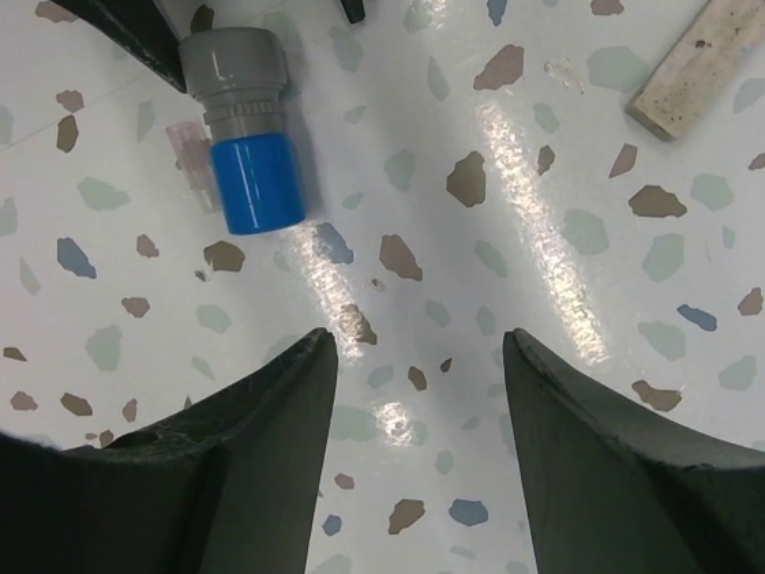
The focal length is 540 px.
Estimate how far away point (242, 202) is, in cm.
17.5
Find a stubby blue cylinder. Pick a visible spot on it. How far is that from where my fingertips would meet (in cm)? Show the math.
Where the fingertips would meet: at (417, 341), depth: about 14.9 cm
Stubby blue cylinder: at (255, 173), depth: about 17.4 cm
Forward = object depth - fingertip depth = 17.4 - 14.9 = 2.5 cm
Right of the fingertips: about -5.3 cm
Down from the fingertips: about -5.1 cm
Total distance = sqrt(forward^2 + right^2 + down^2) = sqrt(2.5^2 + (-5.3)^2 + (-5.1)^2) = 7.8 cm
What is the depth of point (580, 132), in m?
0.192
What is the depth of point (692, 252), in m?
0.197
